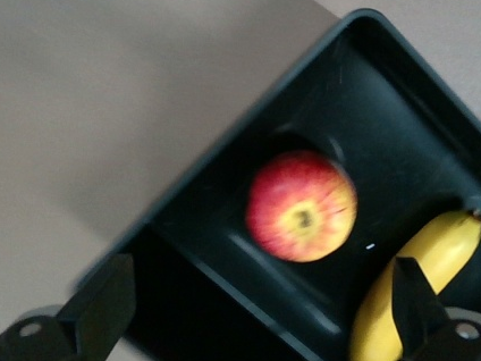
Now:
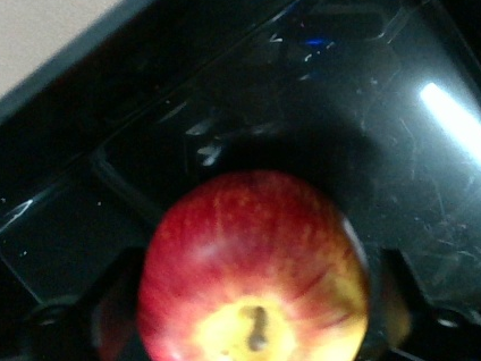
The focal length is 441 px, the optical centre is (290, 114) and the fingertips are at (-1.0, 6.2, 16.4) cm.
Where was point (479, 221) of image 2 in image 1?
[412, 158]
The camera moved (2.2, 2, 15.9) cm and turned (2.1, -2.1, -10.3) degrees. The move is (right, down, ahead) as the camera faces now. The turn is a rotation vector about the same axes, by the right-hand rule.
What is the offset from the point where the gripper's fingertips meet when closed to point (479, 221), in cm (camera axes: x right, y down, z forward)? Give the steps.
Match in image 1: (412, 158)
Lens distortion: small
Without the rotation = (412, 158) rotated by (-2.1, 2.1, 10.3) degrees = (419, 198)
Disparity in x = 419 − 479 = -60 px
Pixels from centre = 419 − 290 = 129 px
Depth = (focal length × move right − pixels from centre × move ahead) ÷ disparity = (441 × 2.2 − 129 × 15.9) ÷ (-60) = (970.2 − 2051.1) ÷ (-60) = -1080.9 ÷ (-60) = 18.0 cm
Right of the camera = (x − centre x) × depth ÷ focal length = (479 − 290) × 18.0 ÷ 441 = 7.7 cm
Down from the camera = (y − centre y) × depth ÷ focal length = (221 − 114) × 18.0 ÷ 441 = 4.4 cm
From the fingertips = (right, down, depth) − fingertips = (7.7, 4.4, 18.0) − (-1.0, 6.2, 16.4) = (8.7, -1.8, 1.6) cm
Between the fingers? no
